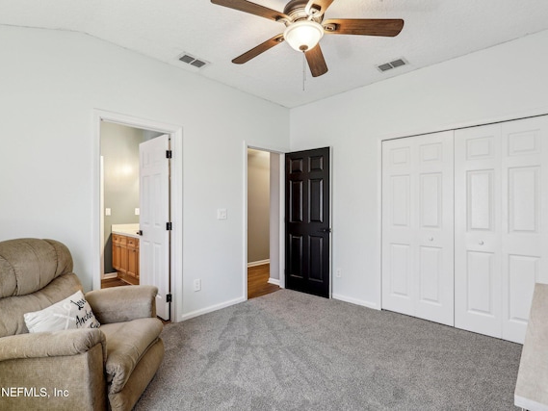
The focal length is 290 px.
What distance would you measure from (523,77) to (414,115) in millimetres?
927

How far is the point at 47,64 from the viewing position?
90.7 inches

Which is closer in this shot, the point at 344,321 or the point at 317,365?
the point at 317,365

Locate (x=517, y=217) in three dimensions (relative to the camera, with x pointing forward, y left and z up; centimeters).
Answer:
(267, -221, -11)

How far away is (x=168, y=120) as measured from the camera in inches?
121

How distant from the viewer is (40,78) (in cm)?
227

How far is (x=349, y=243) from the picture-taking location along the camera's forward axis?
12.5 feet

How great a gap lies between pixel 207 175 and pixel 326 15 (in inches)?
78.5

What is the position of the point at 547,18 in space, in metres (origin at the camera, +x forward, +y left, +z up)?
(2.34, -2.18, 1.49)

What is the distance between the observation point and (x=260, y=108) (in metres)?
4.04

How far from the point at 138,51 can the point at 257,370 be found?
3052 mm

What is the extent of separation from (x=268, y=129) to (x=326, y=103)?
874mm

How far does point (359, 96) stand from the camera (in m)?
3.69

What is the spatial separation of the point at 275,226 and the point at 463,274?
267 centimetres

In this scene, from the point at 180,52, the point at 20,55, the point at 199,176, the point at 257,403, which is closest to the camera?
the point at 257,403

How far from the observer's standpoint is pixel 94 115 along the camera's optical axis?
2536mm

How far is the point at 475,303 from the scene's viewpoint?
2.88 meters

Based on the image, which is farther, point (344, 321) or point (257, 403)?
point (344, 321)

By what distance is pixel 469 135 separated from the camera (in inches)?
115

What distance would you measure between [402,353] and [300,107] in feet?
11.1

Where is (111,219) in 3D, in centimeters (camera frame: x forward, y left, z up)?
(491, 276, -25)

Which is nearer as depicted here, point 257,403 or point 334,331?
point 257,403

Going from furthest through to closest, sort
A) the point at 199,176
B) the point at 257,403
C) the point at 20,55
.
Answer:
the point at 199,176, the point at 20,55, the point at 257,403
